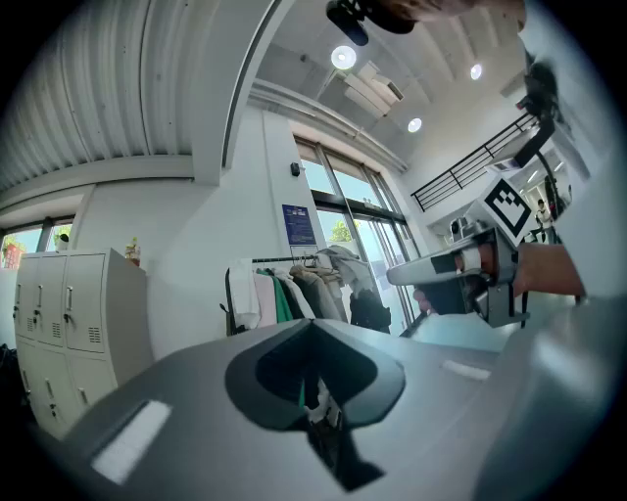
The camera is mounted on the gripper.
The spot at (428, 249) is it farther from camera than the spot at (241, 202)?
yes

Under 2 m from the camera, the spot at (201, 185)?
yes

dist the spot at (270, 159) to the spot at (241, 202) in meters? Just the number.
0.8

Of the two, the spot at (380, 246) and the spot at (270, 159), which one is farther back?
spot at (380, 246)

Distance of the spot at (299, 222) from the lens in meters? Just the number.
1.5

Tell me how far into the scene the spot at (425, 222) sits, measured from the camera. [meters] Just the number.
4.8

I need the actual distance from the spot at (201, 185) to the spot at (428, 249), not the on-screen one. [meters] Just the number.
5.3

